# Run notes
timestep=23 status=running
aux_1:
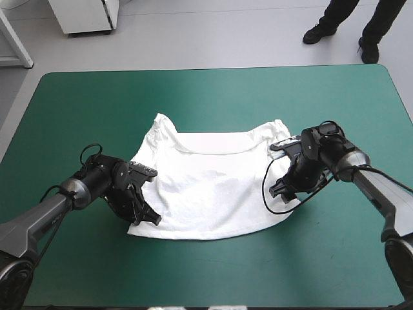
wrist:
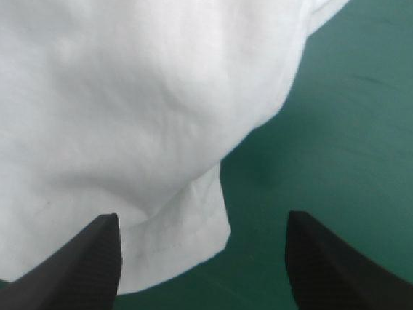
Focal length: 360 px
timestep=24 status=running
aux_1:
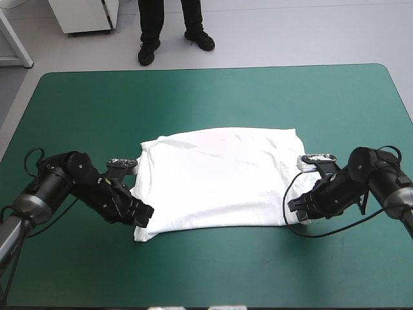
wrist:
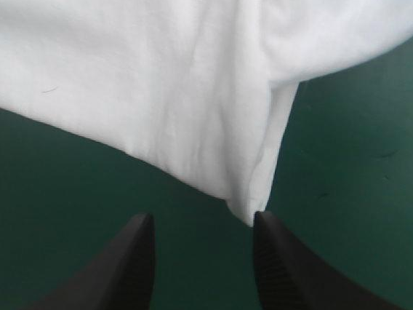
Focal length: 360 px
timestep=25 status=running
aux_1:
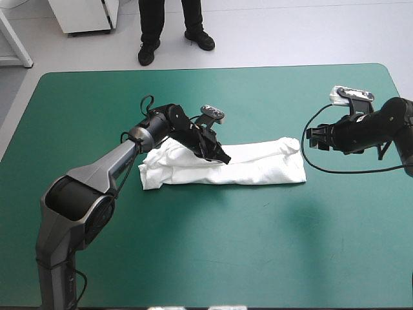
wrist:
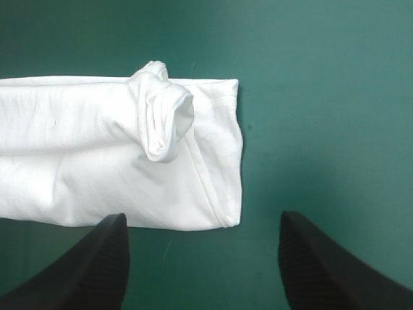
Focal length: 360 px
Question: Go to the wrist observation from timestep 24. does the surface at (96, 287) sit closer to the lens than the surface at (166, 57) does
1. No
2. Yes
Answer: 2.

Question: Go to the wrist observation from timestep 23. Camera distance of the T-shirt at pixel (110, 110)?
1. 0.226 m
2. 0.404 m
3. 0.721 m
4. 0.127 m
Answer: 4.

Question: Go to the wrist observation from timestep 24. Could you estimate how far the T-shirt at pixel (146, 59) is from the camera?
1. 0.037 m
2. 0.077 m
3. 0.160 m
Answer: 3.

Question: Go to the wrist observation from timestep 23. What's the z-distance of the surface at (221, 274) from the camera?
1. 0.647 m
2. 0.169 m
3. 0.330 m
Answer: 2.

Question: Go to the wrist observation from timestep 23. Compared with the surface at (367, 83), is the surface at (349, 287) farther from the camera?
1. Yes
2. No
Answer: 2.

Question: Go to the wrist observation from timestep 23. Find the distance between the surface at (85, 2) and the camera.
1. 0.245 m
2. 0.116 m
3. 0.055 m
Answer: 2.

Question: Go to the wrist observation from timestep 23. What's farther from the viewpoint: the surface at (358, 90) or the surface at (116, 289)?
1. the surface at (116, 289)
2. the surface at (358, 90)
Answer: 2.

